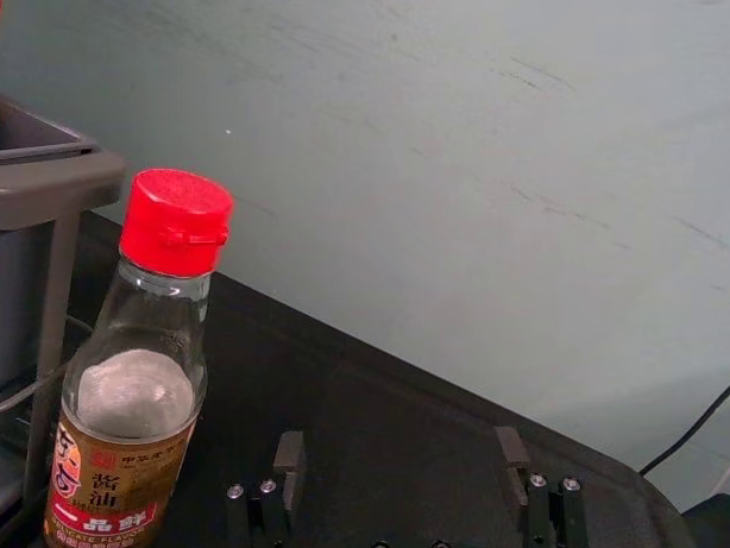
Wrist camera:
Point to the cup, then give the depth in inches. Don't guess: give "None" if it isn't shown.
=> None
